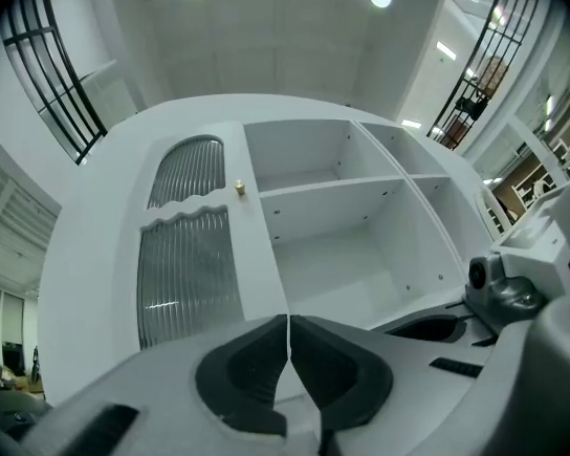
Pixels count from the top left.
lens-to-point (419, 281) distance	35.4 cm
nearer to lens (point (194, 323) / point (336, 99))	point (194, 323)
point (318, 219) or point (294, 180) in front	point (318, 219)
